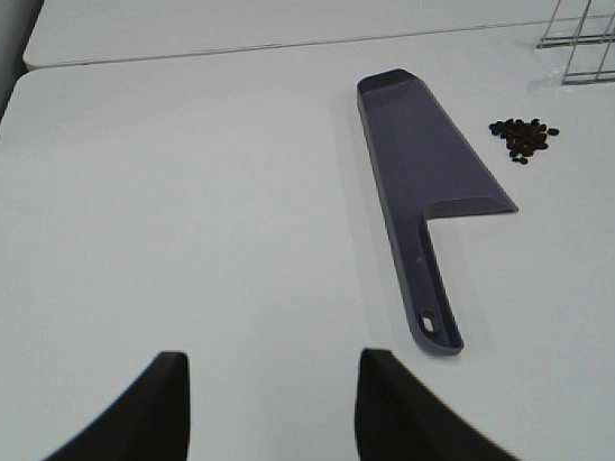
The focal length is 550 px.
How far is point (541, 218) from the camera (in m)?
0.49
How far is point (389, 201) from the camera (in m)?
0.51
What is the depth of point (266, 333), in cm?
42.5
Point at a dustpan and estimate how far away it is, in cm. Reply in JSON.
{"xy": [424, 168], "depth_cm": 53.5}
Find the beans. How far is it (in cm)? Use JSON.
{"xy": [522, 137], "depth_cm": 55.9}
